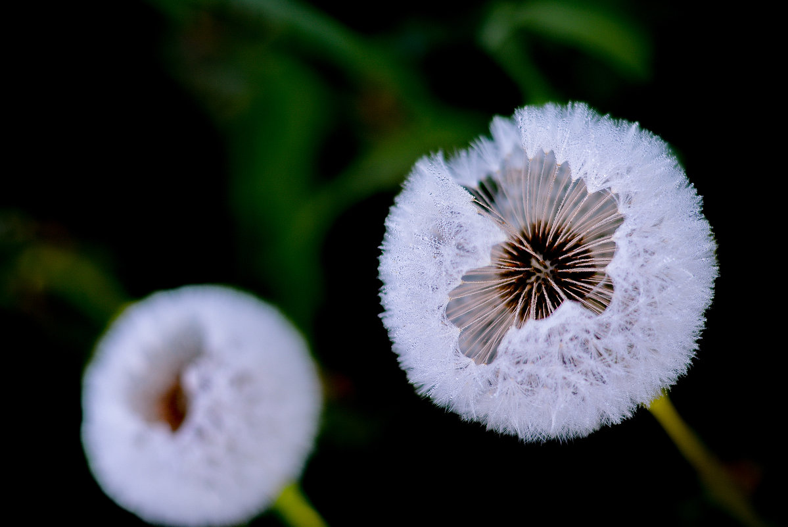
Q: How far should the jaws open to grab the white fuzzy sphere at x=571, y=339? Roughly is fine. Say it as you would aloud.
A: Four centimetres
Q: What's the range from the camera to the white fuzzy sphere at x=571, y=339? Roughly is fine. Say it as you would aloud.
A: Eleven centimetres
